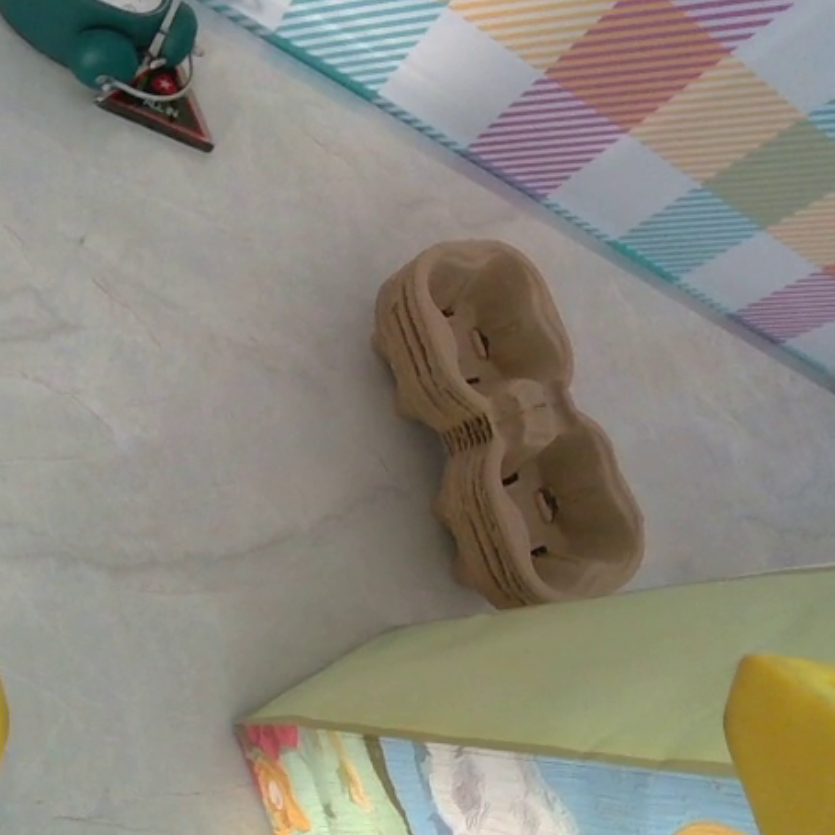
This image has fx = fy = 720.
Lining up with the teal clock at 107,30 — what's the left/right and up/down move for the gripper?
(A) right 13 cm, down 9 cm
(B) left 13 cm, down 9 cm
(C) left 13 cm, up 9 cm
(D) right 13 cm, up 9 cm
Answer: (C)
Approach-axis distance from fingertips to the teal clock at 107,30, please.
(A) 19 cm
(B) 10 cm
(C) 68 cm
(D) 36 cm
Answer: (D)
